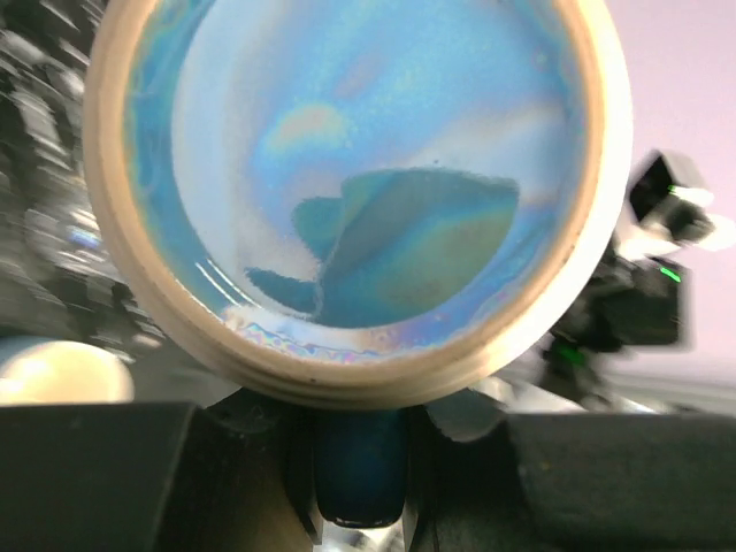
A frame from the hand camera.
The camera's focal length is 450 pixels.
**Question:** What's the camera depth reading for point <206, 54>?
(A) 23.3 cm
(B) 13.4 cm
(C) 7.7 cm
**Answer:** C

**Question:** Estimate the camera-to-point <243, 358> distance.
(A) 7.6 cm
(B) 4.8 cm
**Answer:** A

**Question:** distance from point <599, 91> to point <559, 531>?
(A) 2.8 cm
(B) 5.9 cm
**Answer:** B

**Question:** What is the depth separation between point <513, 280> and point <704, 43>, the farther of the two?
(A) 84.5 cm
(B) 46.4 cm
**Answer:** B

